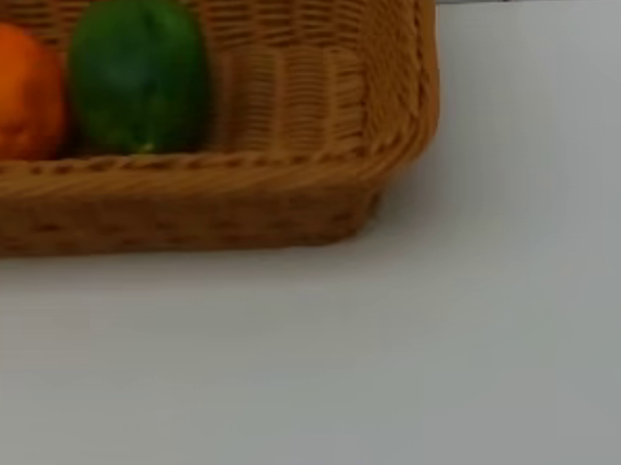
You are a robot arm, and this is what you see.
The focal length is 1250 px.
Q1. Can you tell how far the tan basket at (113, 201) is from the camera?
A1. 513 mm

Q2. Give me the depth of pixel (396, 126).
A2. 512 mm

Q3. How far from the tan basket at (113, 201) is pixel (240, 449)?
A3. 114 mm

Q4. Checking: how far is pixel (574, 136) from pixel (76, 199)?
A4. 240 mm

